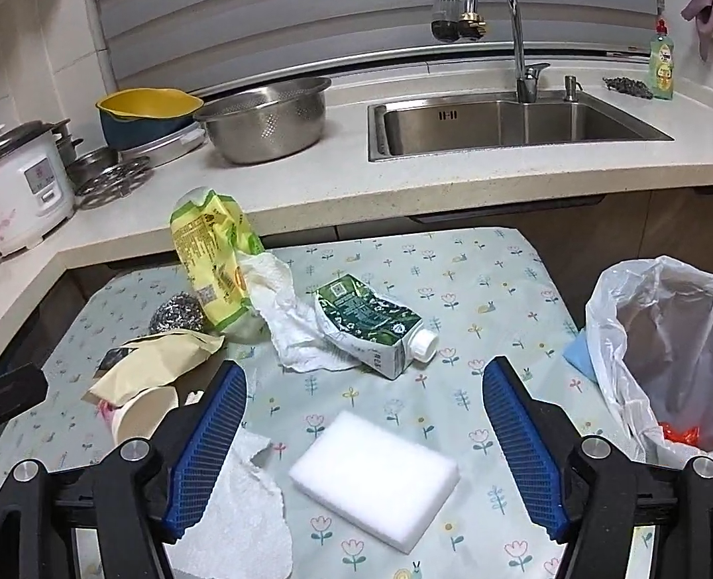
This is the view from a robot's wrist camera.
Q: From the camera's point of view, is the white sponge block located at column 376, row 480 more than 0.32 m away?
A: Nope
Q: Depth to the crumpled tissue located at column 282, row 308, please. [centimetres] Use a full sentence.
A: In this image, the depth of the crumpled tissue located at column 282, row 308 is roughly 40 cm.
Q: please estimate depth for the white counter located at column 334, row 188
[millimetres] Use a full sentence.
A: From the viewpoint of this photo, the white counter located at column 334, row 188 is 558 mm away.
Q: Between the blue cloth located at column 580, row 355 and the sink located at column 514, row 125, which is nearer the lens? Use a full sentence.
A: Looking at the sink located at column 514, row 125 and the blue cloth located at column 580, row 355, what sits nearer the lens is the blue cloth.
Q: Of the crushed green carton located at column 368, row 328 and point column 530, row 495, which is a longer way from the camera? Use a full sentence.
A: Comparing how far the crushed green carton located at column 368, row 328 and point column 530, row 495 are from the camera, the farther is the crushed green carton located at column 368, row 328.
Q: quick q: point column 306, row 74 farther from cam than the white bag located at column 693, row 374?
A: Yep
